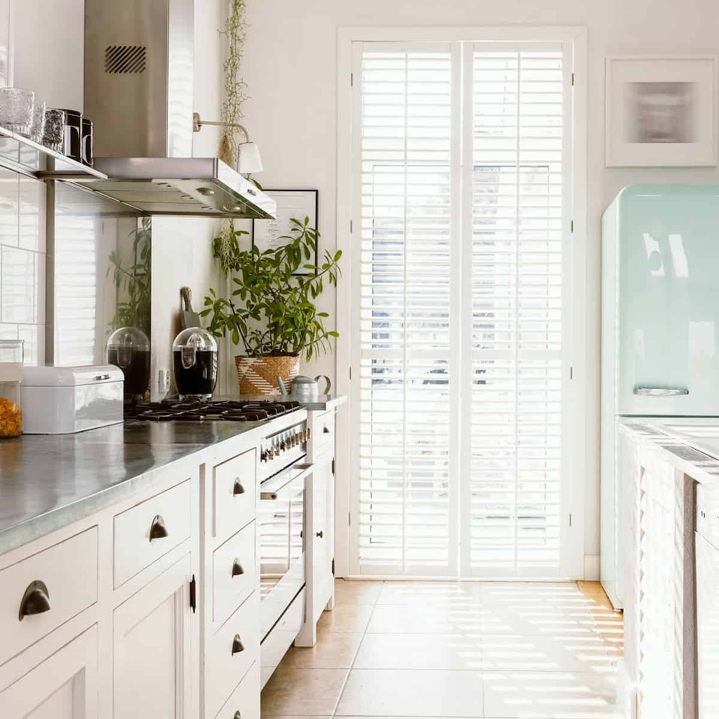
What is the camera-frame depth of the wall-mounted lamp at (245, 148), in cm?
333.2
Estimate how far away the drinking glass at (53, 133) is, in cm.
190.8
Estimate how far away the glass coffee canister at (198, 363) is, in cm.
296.1
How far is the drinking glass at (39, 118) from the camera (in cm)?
179.7
